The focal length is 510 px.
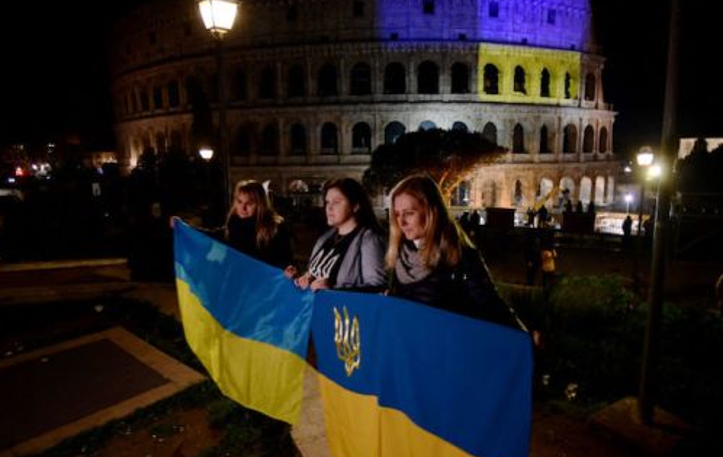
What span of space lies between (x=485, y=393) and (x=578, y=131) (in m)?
51.8

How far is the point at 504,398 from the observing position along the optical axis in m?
2.43

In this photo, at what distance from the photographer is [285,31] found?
1836 inches

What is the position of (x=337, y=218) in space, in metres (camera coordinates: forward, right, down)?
(3.97, -0.18, -0.07)

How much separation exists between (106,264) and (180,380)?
9419mm

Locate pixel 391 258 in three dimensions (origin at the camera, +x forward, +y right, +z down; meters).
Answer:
(3.56, 0.21, 0.21)

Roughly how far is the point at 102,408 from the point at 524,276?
1400cm

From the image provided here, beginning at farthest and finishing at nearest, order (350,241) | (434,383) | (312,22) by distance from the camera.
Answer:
(312,22) → (350,241) → (434,383)

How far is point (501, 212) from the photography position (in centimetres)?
2700

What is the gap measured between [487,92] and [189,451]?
4568 cm

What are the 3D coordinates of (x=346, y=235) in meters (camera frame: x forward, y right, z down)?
(4.07, -0.11, 0.06)

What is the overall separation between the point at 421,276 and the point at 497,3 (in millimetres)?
47636

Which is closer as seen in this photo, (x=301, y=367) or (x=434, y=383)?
(x=434, y=383)

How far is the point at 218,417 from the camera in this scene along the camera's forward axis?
5.71 meters

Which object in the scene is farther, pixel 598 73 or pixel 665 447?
pixel 598 73

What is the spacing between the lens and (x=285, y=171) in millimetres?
46709

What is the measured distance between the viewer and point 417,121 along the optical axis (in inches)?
1758

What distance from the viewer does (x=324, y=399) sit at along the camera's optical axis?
3888mm

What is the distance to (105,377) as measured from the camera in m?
6.98

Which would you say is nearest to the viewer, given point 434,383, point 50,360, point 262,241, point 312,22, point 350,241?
point 434,383

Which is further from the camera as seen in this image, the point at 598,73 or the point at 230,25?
the point at 598,73

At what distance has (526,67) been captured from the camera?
46324mm

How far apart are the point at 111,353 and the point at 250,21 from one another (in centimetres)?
4461
